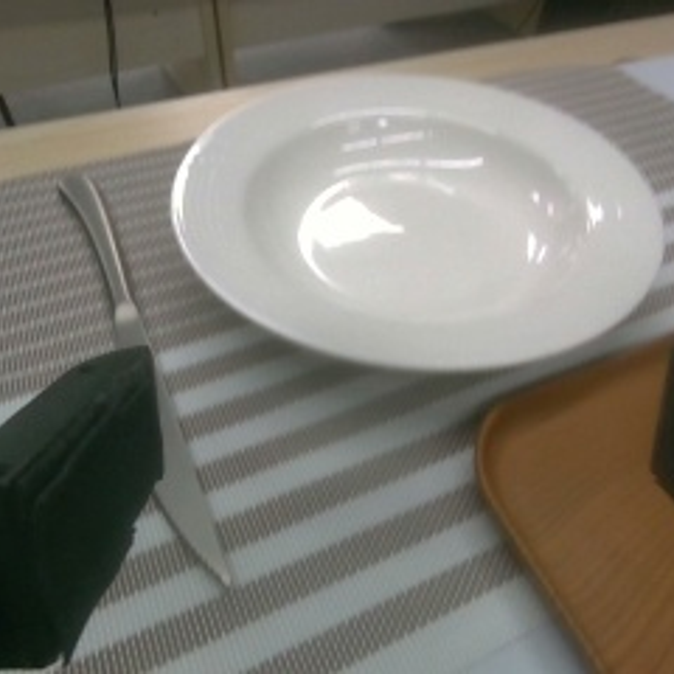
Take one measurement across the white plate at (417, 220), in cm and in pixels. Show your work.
True size ≈ 20.1 cm
Edges: (175, 223), (658, 223)
Apparent size = 658 − 175 = 483 px
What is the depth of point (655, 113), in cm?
39.0
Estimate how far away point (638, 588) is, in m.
0.185
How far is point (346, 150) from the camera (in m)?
0.319
